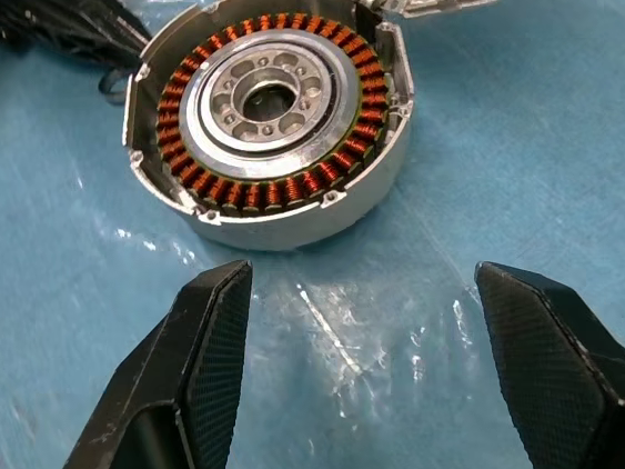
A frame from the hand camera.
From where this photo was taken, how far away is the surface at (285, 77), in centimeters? Roughly 14 cm.
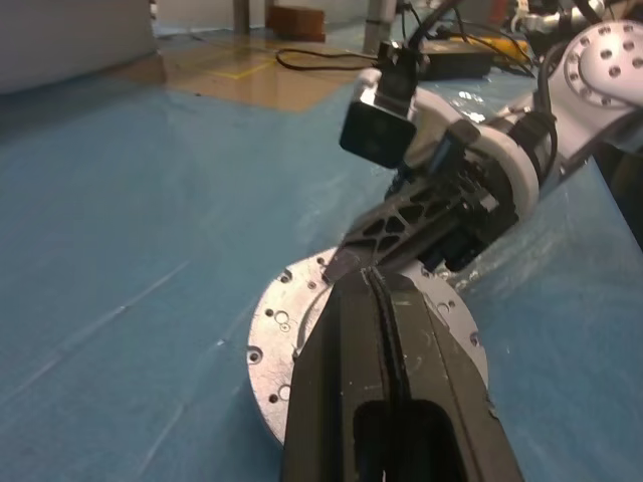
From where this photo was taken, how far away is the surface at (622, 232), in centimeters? Roughly 34 cm.
